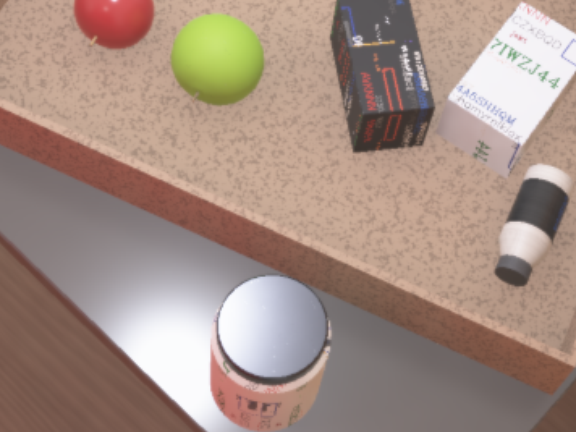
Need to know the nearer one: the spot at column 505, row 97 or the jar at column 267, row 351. jar at column 267, row 351
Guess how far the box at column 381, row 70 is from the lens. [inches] 43.3
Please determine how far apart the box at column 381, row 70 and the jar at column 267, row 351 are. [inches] 11.7
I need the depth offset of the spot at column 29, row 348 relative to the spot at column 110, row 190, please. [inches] 22.9
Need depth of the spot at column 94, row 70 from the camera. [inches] 45.9
